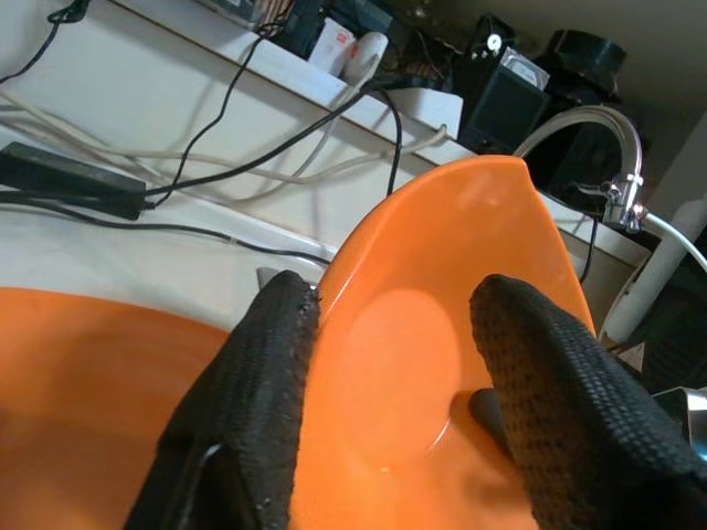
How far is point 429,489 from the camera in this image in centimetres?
19.6

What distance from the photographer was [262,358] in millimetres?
66

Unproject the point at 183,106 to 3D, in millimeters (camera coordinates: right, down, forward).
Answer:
(-203, -186, 507)

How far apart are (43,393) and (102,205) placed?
0.297 metres

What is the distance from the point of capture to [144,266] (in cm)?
41.7

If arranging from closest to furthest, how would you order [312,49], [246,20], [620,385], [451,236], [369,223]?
[620,385] < [369,223] < [451,236] < [246,20] < [312,49]

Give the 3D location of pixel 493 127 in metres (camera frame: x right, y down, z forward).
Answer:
(0.222, -0.228, 0.719)

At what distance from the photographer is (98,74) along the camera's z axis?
476 millimetres

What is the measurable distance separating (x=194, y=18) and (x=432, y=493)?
502mm

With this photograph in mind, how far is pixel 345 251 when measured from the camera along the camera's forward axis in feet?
0.404

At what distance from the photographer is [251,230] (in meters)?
0.584

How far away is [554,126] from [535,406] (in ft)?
1.739

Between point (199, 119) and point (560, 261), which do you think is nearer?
point (560, 261)

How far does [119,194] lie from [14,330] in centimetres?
26.6

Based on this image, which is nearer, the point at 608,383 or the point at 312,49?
the point at 608,383

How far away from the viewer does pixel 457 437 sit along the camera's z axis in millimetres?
212

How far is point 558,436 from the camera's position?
64 mm

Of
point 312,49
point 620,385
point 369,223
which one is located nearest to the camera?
point 620,385

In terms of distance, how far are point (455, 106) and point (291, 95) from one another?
20.7cm

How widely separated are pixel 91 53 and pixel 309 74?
0.772 feet

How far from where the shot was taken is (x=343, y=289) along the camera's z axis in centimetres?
11.8

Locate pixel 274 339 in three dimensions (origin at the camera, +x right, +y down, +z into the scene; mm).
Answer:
(-13, 12, 70)

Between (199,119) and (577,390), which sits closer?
(577,390)
